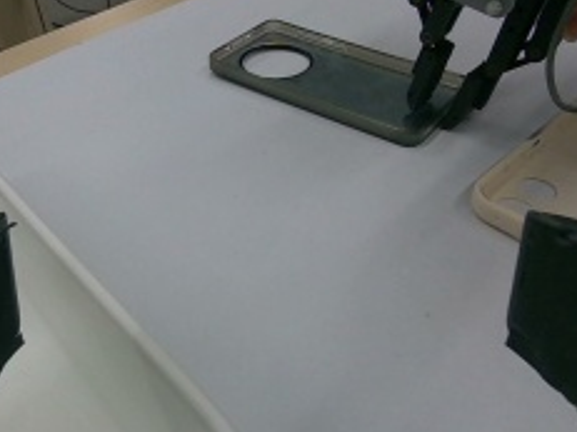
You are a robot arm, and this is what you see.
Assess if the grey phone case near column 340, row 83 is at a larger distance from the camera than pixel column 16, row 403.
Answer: yes
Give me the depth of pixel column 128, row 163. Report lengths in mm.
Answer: 314 millimeters
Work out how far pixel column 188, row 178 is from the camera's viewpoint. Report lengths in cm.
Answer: 30.4 centimeters
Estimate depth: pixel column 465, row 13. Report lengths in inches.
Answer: 17.8 inches
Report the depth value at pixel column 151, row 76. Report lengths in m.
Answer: 0.393 meters
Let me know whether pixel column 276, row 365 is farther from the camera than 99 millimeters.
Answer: yes
